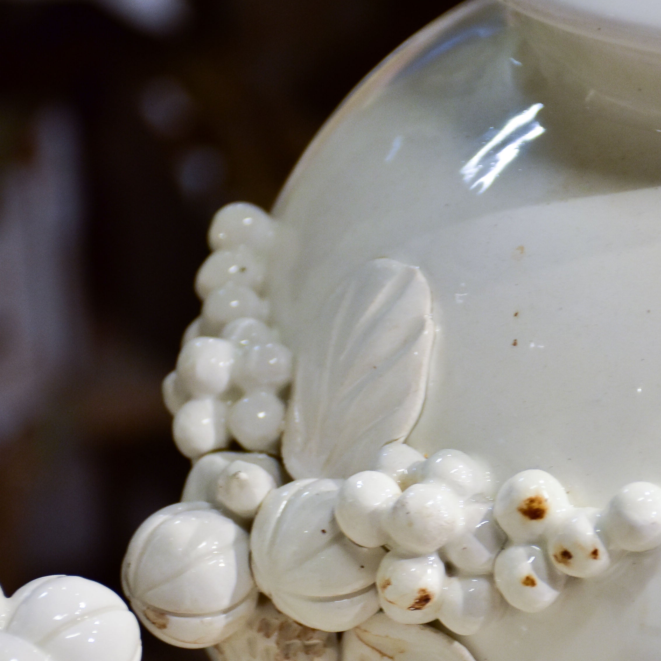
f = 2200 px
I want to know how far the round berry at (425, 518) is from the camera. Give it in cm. Maybe 56.0 cm.
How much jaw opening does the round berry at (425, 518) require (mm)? It measures about 20 mm.
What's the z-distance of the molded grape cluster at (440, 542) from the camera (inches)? About 22.3 in.
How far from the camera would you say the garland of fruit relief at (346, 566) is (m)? Depth: 0.579 m.
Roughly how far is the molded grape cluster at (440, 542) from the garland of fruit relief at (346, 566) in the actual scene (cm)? My estimate is 2.9 cm.
